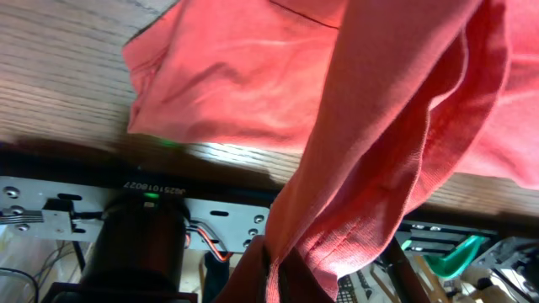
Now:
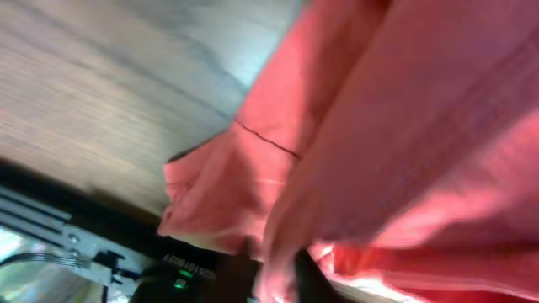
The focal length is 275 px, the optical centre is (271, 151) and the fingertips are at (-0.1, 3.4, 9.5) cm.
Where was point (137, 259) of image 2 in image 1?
[95, 196]
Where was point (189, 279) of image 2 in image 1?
[156, 200]
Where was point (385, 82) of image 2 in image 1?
out of view
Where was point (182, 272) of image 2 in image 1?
[147, 194]
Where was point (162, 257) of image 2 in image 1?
[122, 186]
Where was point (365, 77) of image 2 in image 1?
out of view
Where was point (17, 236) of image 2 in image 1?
out of view
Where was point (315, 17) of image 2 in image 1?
out of view
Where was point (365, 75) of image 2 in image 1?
out of view
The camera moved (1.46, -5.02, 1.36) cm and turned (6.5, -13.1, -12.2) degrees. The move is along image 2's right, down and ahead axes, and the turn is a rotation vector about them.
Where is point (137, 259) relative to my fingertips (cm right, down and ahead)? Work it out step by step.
Same point in image 1: (95, 196)
Lens distortion: small
Without the rotation = (95, 196) rotated by (-6.5, 13.1, 12.2) degrees = (163, 193)
Shift in y = 193 - 259 = -66 px
Pixels from centre = 193 - 151 = 42 px
Depth = (focal length · move down - pixels from centre · move ahead) / shift = (275 · (-5.02) - 42 · 1.36) / (-66) = (-1380.5 - 57.12) / (-66) = -1437.62 / (-66) = 21.8 cm
Right of the camera ≈ -10.7 cm
Down from the camera ≈ 8.7 cm
Offset = (right, down, depth) - fingertips = (-10.7, 8.7, 21.8) - (-0.1, 3.4, 9.5) = (-10.6, 5.3, 12.3) cm
Between the fingers? no
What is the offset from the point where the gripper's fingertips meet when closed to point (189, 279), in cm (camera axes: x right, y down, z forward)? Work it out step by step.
Same point in image 1: (156, 200)
Lens distortion: small
Without the rotation = (156, 200) rotated by (-6.5, 13.1, 12.2) degrees = (212, 210)
Shift in y = 210 - 279 = -69 px
Pixels from centre = 210 - 151 = 59 px
Depth = (focal length · move down - pixels from centre · move ahead) / shift = (275 · (-5.02) - 59 · 1.36) / (-69) = (-1380.5 - 80.24) / (-69) = -1460.74 / (-69) = 21.2 cm
Right of the camera ≈ -6.4 cm
Down from the camera ≈ 10.0 cm
Offset = (right, down, depth) - fingertips = (-6.4, 10.0, 21.2) - (-0.1, 3.4, 9.5) = (-6.3, 6.6, 11.7) cm
Between the fingers? no
